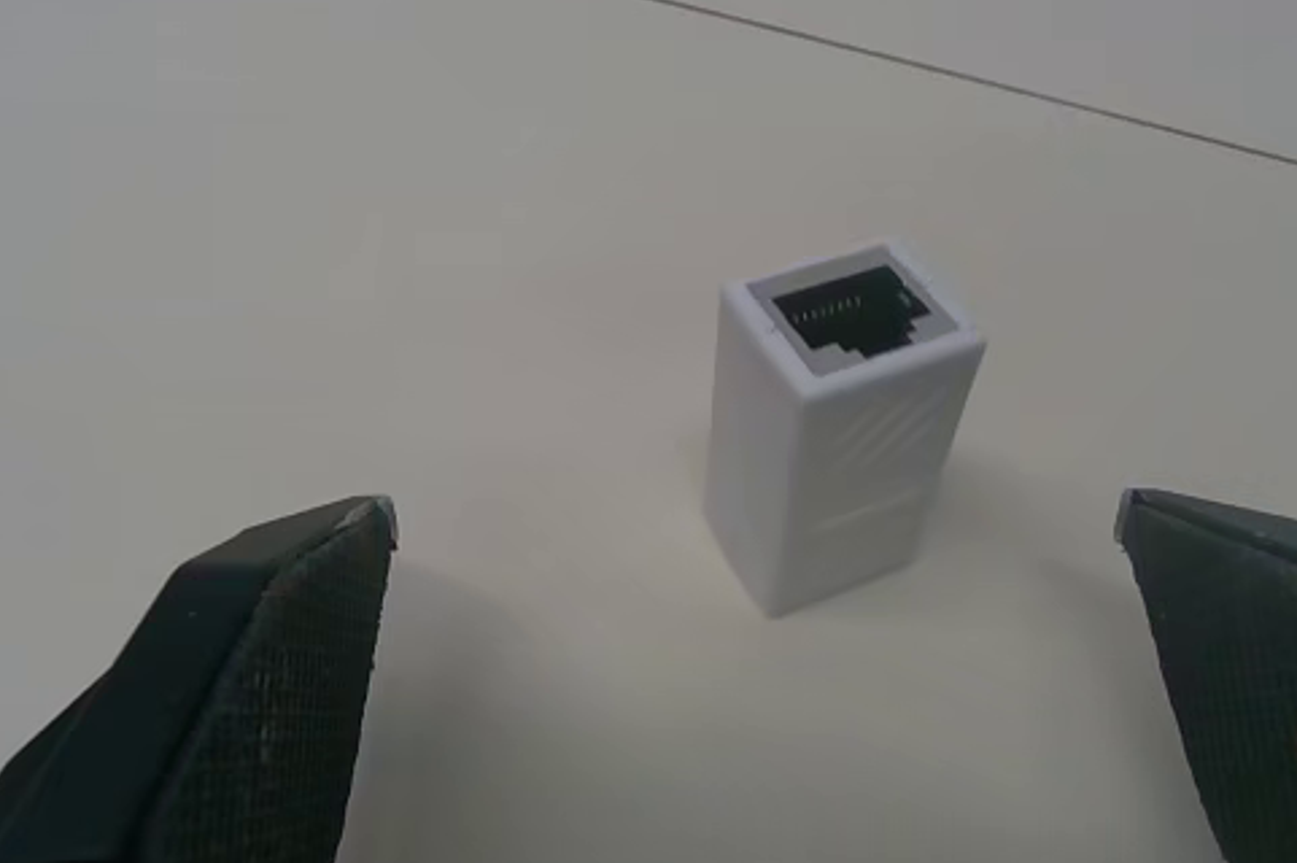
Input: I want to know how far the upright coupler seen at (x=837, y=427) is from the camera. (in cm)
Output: 9.9 cm
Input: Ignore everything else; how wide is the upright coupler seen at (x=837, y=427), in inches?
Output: 1.0 in
